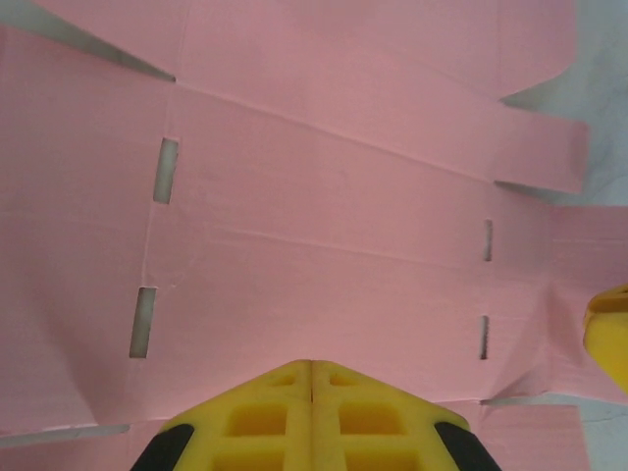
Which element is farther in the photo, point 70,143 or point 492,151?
point 492,151

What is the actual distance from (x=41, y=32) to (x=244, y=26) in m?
0.060

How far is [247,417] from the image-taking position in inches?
2.81

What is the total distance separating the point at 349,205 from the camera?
0.147 metres

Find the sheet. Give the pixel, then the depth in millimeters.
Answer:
[324, 196], 142 millimeters

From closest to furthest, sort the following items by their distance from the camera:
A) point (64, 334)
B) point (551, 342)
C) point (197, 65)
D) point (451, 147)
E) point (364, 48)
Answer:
1. point (64, 334)
2. point (197, 65)
3. point (364, 48)
4. point (451, 147)
5. point (551, 342)

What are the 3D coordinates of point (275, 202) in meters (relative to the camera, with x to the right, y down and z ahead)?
(-0.011, -0.012, 0.133)

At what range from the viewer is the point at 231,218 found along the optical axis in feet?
0.412

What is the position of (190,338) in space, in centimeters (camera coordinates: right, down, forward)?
(-3.6, 3.1, 11.7)

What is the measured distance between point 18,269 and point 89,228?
0.77 inches

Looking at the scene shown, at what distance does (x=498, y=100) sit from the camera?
19.3 cm

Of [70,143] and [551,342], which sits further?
[551,342]

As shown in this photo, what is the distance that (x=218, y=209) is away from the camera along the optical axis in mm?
124

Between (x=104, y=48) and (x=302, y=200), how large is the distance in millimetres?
76

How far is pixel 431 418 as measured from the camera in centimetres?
6.4

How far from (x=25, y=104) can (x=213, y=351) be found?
8.7 cm

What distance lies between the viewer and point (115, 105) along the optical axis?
0.111 m

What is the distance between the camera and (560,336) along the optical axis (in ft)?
0.678
